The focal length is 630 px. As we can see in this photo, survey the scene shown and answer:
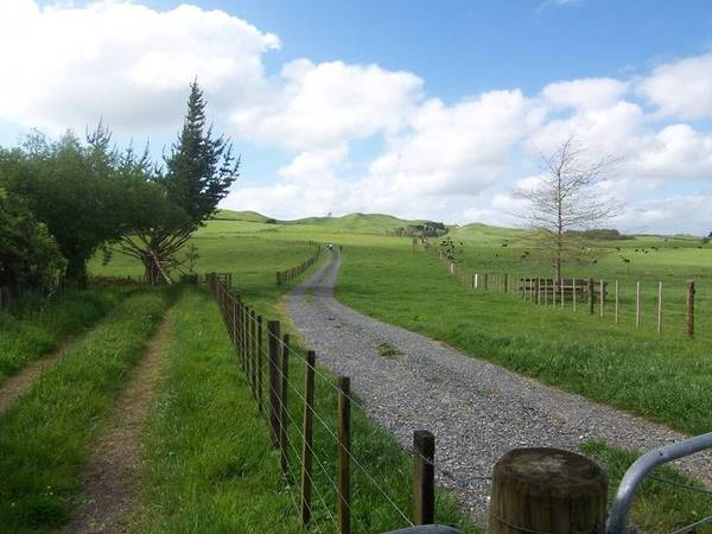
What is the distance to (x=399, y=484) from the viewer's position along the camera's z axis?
19.1 feet

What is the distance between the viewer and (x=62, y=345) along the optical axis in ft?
48.1

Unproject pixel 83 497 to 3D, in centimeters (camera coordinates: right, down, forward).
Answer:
(-254, 215, 590)

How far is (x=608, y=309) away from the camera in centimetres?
2952

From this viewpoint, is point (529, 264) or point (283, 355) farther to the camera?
point (529, 264)

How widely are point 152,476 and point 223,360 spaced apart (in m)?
5.47

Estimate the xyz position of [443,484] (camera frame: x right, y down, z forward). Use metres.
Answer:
(0.86, 2.16, 6.27)

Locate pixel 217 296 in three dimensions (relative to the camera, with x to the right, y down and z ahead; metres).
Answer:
(-5.64, 1.19, 25.83)

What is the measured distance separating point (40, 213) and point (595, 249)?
28.5 meters

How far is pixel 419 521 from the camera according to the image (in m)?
2.85

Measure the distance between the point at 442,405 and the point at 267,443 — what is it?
3684mm

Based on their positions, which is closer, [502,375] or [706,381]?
[706,381]

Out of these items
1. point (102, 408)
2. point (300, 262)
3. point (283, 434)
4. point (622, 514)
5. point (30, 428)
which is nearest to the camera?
point (622, 514)

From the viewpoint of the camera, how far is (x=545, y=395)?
10.5 metres

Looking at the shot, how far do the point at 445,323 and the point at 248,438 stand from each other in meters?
12.8

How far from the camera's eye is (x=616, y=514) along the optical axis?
2139 millimetres

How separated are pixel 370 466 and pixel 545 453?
14.7ft

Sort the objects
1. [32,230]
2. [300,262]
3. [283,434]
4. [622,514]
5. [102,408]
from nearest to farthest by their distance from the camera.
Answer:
[622,514], [283,434], [102,408], [32,230], [300,262]

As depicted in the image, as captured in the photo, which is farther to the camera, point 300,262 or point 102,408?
point 300,262

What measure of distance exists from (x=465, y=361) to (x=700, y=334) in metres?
9.74

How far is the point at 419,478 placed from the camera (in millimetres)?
2826

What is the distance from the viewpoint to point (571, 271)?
6519 cm

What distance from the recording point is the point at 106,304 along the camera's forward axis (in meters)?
23.4
